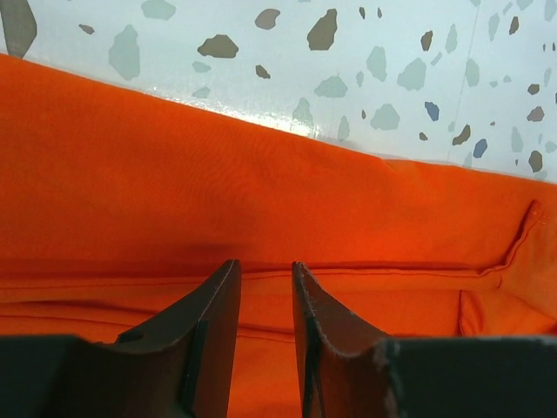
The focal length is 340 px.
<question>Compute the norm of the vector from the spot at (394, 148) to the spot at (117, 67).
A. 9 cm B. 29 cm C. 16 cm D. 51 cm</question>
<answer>C.</answer>
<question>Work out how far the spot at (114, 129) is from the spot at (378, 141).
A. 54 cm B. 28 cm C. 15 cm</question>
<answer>C.</answer>
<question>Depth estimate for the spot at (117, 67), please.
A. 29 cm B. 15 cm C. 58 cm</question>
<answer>B.</answer>
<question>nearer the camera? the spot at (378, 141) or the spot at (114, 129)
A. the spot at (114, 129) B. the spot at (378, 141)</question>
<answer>A.</answer>
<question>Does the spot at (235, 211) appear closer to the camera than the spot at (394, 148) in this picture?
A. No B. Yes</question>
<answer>B.</answer>
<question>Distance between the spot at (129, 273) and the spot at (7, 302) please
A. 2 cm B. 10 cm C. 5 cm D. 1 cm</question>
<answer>C.</answer>
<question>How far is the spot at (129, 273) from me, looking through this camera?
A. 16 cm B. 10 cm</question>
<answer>A.</answer>
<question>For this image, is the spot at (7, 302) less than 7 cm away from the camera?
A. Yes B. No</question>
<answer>B.</answer>
